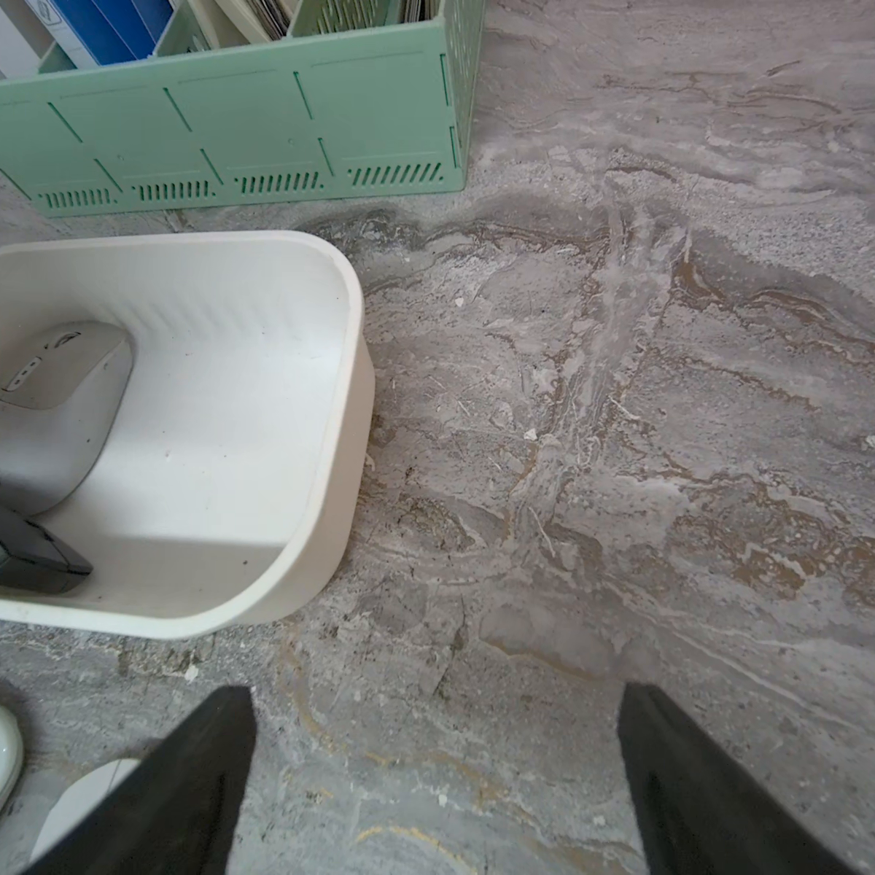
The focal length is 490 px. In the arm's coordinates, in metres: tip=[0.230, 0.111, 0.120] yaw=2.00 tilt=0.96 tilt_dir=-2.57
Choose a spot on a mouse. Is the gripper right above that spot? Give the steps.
Mouse: pixel (38, 411)
Where the gripper would land: (496, 710)
Offset right in the image ≈ -0.224 m
Offset up in the image ≈ 0.122 m
Image right, in the arm's axes = (cos(yaw), sin(yaw)) = (cos(2.00), sin(2.00)) = (-0.416, 0.909)
Image up, in the arm's axes = (-sin(yaw), cos(yaw)) = (-0.909, -0.416)
Move = offset right · image right + offset up · image up = -0.224 · (-0.416, 0.909) + 0.122 · (-0.909, -0.416) = (-0.018, -0.254) m
Target = tip + move = (0.230, 0.111) + (-0.018, -0.254) = (0.212, -0.143) m
Length of the move = √((-0.018)² + (-0.254)²) = 0.255 m
Lined up (within 0.02 m)? 0.255 ≥ 0.02, so no
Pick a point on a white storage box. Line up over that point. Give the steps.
White storage box: pixel (208, 515)
Where the gripper would land: (496, 710)
Offset right in the image ≈ -0.141 m
Offset up in the image ≈ 0.079 m
Image right, in the arm's axes = (cos(yaw), sin(yaw)) = (cos(2.00), sin(2.00)) = (-0.416, 0.909)
Image up, in the arm's axes = (-sin(yaw), cos(yaw)) = (-0.909, -0.416)
Move = offset right · image right + offset up · image up = -0.141 · (-0.416, 0.909) + 0.079 · (-0.909, -0.416) = (-0.013, -0.161) m
Target = tip + move = (0.230, 0.111) + (-0.013, -0.161) = (0.217, -0.050) m
Length of the move = √((-0.013)² + (-0.161)²) = 0.162 m
Lined up before the move (within 0.02 m)? 0.162 ≥ 0.02, so no
